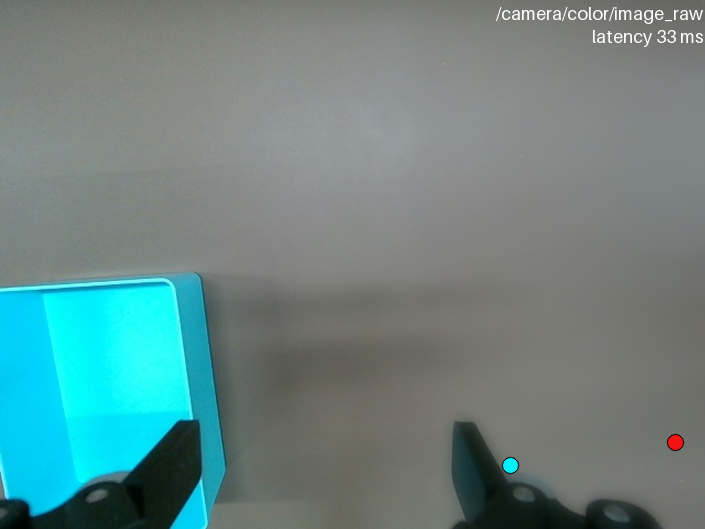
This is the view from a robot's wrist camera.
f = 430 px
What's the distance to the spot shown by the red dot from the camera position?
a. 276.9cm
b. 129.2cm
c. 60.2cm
c
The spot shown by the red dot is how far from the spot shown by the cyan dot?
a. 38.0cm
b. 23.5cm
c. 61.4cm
b
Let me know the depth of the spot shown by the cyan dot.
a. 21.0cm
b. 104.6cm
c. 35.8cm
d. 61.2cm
d
